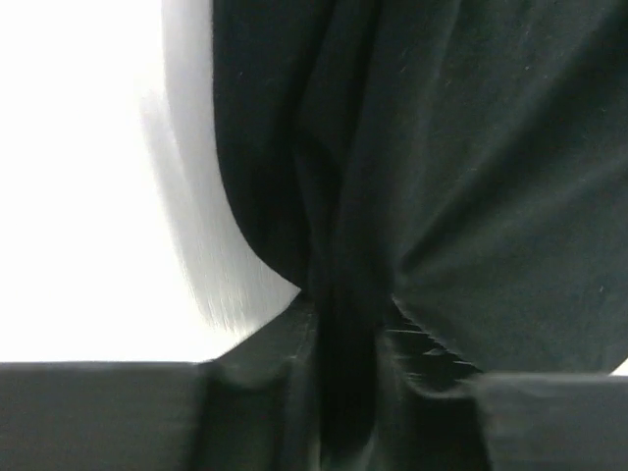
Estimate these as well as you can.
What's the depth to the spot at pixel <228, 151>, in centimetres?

11.3 cm

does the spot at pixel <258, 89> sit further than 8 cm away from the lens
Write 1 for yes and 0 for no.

1

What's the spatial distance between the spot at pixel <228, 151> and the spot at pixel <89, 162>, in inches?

1.3 in

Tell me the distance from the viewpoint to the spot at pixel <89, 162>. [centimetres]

10.2 cm

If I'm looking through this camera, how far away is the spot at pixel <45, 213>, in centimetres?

10.2 cm

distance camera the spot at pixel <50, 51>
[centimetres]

9.0 cm

